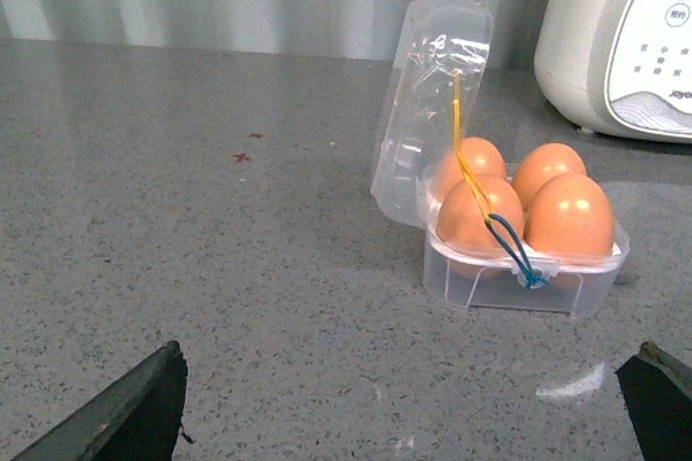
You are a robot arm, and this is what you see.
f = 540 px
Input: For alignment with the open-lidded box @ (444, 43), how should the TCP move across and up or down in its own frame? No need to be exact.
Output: 3 cm to the right, 3 cm up
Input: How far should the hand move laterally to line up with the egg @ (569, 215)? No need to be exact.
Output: 9 cm to the right
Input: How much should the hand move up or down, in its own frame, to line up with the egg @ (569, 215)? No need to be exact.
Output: 4 cm down
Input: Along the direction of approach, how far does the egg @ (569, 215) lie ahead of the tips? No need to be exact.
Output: 15 cm
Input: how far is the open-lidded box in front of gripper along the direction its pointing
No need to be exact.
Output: 17 cm
